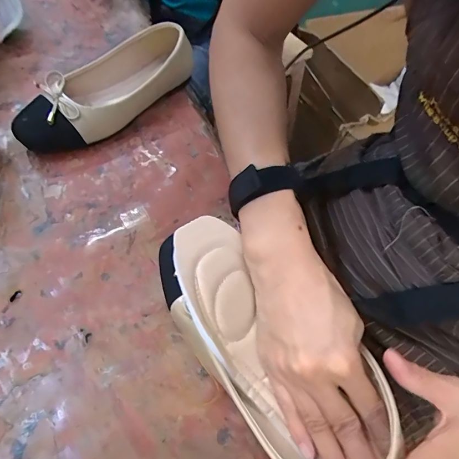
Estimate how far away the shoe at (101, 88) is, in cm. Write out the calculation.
Edges: (13, 134), (192, 53)
True size across the line of sight ~ 24.0 cm
Size in the image = sqrt((192 - 13)**2 + (134 - 53)**2) = 196 px
Focal length ~ 340 px
Depth = focal length * true size / size in the image = 340 * 24.0 / 196 = 41.6 cm
